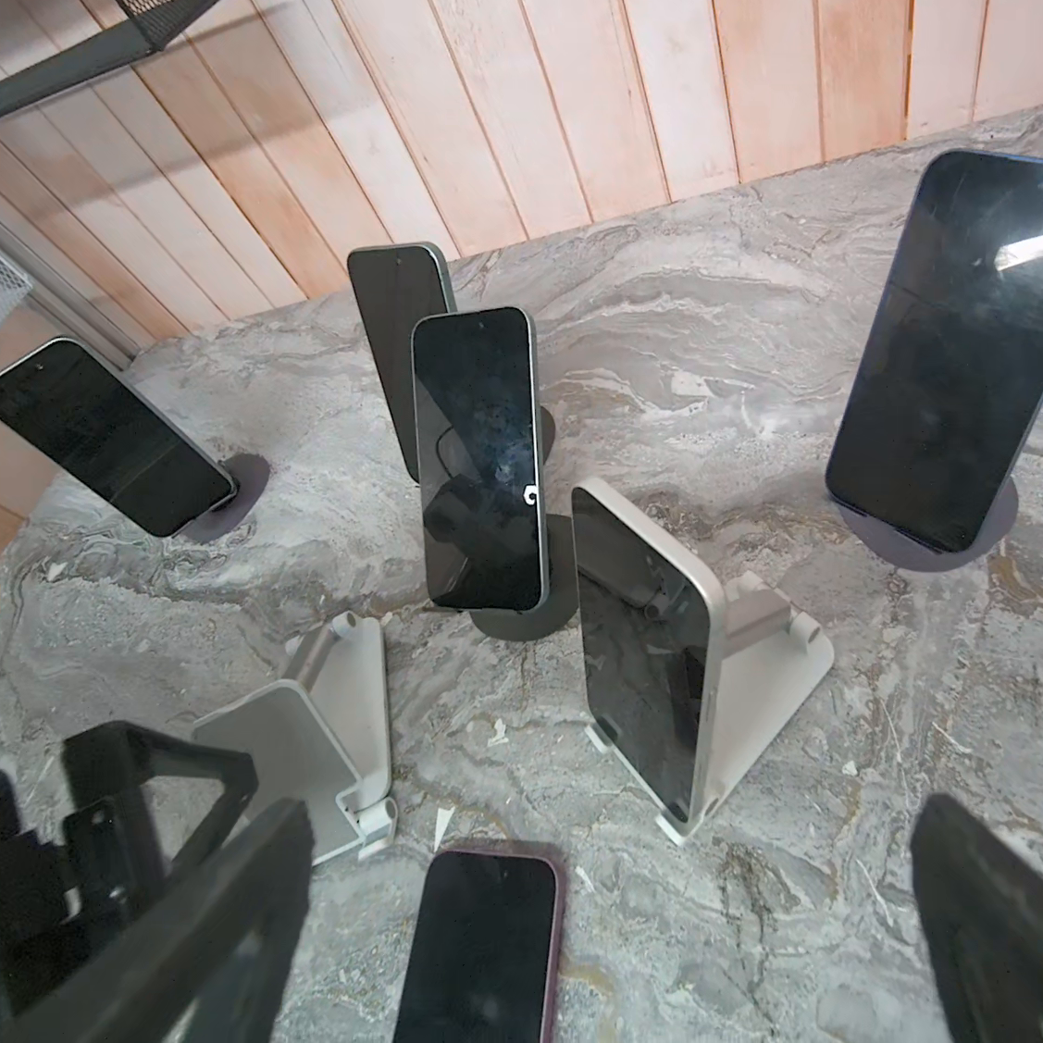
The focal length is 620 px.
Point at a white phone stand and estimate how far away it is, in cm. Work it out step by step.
Location: (310, 728)
Edge pixels: (282, 676), (392, 835)
Span in the image = sqrt((392 - 282)**2 + (835 - 676)**2) = 193 px
Actual span ~ 10.0 cm
Distance from the camera = focal length * actual span / span in the image = 620 * 10.0 / 193 = 32.1 cm
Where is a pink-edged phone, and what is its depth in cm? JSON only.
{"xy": [482, 971], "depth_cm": 27.2}
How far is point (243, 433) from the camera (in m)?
0.586
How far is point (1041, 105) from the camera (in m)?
0.480
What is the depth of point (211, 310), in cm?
73.8
